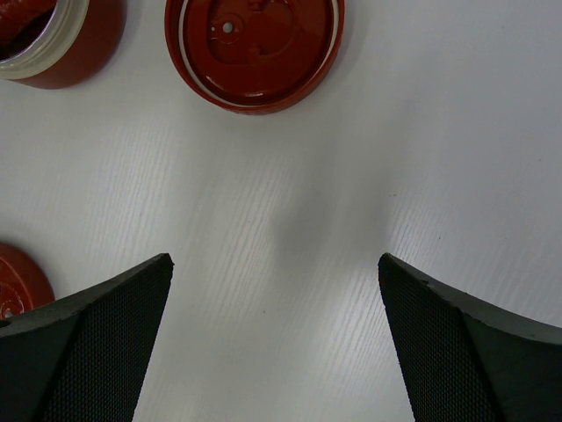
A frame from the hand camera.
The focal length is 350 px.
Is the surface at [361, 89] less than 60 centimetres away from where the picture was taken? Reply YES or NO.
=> YES
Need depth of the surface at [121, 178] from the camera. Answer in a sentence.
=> The z-distance from the camera to the surface at [121, 178] is 25.8 centimetres.
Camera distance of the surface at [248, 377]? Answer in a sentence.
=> From where the picture was taken, the surface at [248, 377] is about 25.4 centimetres away.
